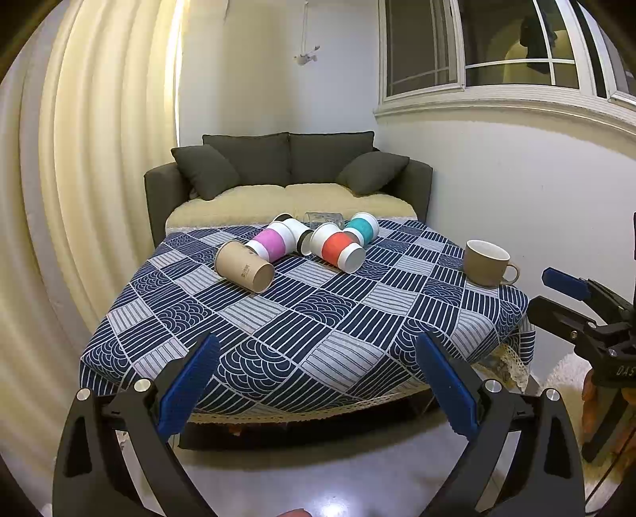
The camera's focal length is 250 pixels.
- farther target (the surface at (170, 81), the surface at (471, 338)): The surface at (170, 81).
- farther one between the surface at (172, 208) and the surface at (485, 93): The surface at (172, 208).
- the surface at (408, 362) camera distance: 0.296 m.
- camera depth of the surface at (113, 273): 0.803 m.
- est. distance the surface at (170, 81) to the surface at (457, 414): 2.050 m.
